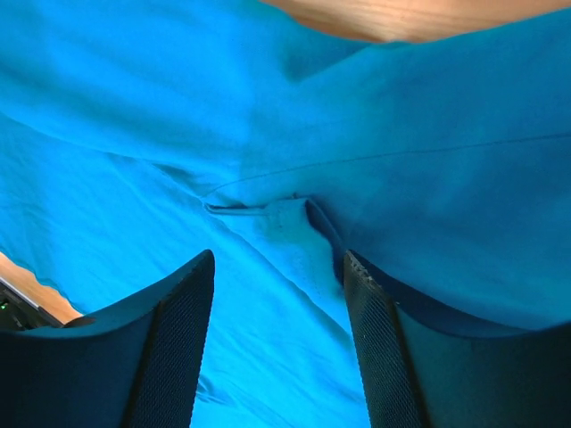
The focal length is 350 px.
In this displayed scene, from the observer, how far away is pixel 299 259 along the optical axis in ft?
0.515

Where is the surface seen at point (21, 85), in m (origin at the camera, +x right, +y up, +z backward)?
(-0.170, 0.083, -0.223)

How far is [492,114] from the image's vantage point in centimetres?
10.5

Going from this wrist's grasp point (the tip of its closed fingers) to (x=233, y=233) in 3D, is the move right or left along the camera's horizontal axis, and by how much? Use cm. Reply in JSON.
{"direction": "left", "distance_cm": 2.4}

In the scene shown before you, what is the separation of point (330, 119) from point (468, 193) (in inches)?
2.21

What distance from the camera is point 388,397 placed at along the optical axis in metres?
0.088

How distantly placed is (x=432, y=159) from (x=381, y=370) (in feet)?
0.235

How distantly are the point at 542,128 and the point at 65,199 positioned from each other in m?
0.303

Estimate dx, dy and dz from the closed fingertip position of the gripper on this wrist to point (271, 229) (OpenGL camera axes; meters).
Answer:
(-0.003, 0.012, -0.010)

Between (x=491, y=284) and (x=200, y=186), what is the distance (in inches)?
5.50

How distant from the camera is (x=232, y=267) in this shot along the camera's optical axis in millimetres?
204

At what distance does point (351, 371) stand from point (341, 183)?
0.116 metres

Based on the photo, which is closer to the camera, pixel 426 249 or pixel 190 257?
pixel 426 249

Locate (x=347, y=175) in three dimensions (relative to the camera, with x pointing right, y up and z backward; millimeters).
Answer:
(26, 15, -138)

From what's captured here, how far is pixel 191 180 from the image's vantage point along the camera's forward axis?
18.5 cm

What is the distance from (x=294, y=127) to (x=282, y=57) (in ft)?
0.087

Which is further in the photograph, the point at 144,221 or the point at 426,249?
the point at 144,221

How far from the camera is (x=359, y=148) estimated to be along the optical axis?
0.430ft

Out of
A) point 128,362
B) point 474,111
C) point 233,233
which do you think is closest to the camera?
point 128,362

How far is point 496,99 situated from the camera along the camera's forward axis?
103mm

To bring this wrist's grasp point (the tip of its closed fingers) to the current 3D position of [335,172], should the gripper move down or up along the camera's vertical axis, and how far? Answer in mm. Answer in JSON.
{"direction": "up", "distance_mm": 36}

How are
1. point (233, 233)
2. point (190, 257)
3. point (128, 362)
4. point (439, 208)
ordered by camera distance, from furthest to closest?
point (190, 257)
point (233, 233)
point (439, 208)
point (128, 362)

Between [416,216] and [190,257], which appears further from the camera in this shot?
[190,257]

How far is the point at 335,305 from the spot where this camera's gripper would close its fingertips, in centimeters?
3.5

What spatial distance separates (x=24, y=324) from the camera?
0.447 metres

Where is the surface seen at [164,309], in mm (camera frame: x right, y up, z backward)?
(-29, -24, -85)

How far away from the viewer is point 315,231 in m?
0.149
